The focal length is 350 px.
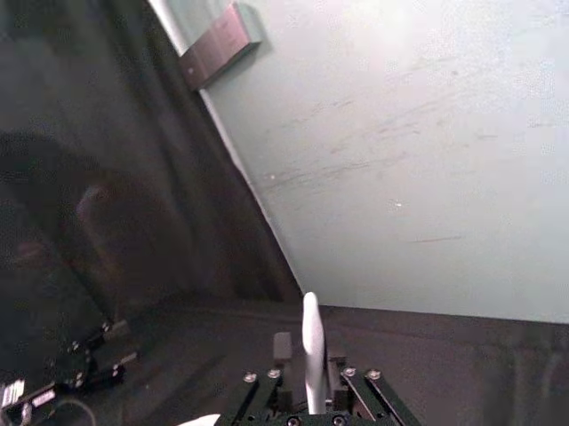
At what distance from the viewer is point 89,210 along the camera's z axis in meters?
0.87

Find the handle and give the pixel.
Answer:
[311,347]

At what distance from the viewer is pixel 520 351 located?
0.33 m

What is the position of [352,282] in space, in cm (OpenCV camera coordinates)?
(18.4, 18.6, 93.9)

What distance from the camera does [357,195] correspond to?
801 millimetres

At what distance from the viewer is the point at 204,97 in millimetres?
964

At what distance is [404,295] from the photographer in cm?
84.5

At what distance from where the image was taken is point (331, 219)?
88.5 centimetres

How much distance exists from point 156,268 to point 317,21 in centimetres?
72.8

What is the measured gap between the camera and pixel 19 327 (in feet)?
2.59

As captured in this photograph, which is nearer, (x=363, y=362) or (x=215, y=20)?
(x=363, y=362)

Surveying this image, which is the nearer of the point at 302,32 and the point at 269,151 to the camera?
the point at 302,32

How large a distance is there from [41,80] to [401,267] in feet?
3.12

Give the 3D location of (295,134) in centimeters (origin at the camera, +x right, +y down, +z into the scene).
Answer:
(2.8, -18.9, 83.6)

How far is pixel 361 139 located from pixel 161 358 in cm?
57.7

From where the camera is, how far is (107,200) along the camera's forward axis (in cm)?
89.2

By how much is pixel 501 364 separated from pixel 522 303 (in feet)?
1.42

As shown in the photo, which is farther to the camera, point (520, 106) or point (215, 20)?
point (215, 20)
